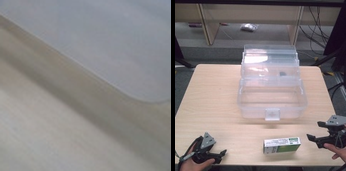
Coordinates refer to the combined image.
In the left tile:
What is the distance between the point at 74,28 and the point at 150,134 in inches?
4.36

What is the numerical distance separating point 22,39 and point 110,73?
7.7 centimetres

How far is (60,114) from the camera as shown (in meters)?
0.239

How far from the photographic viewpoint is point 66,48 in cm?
27.7

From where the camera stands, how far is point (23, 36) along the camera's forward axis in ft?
0.921

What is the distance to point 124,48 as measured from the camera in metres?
0.283

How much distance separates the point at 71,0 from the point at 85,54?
0.212 feet

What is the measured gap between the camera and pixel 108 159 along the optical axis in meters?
0.223

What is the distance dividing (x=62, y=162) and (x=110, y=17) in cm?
14.1

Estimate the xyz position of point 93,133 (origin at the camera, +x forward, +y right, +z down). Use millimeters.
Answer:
(233, 4, 33)

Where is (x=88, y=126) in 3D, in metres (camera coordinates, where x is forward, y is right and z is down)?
(0.236, 0.001, 0.029)

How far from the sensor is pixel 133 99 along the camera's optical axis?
0.254 m

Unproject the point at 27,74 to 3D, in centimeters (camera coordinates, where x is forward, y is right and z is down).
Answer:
(25.7, -4.5, -0.8)

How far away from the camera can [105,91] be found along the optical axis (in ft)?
0.838

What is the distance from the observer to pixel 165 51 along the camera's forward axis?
285mm

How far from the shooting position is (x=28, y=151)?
218 millimetres

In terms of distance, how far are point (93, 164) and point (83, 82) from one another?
0.066m

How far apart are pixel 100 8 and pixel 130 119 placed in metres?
0.113
